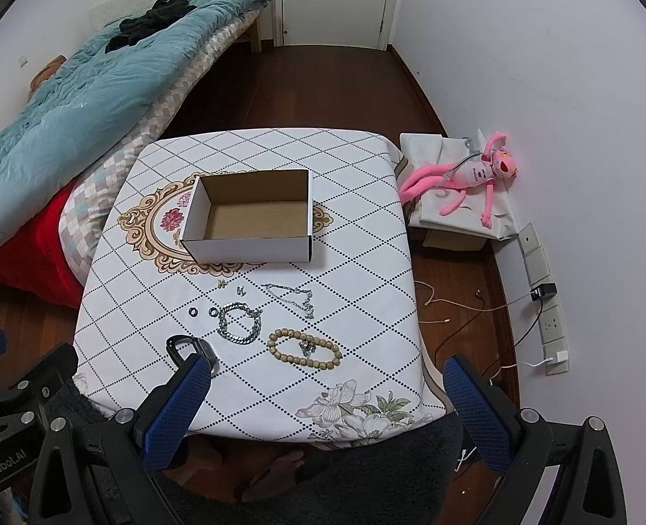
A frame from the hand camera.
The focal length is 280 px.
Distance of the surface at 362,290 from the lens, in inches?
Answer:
About 15.2 in.
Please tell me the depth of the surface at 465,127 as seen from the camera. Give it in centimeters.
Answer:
About 95.4 cm.
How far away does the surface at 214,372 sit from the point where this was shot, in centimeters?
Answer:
About 32.6 cm.
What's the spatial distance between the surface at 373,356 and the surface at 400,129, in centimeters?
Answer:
About 125.3 cm.
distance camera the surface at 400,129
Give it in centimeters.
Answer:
About 125.4 cm.
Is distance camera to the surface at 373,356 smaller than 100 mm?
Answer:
No.
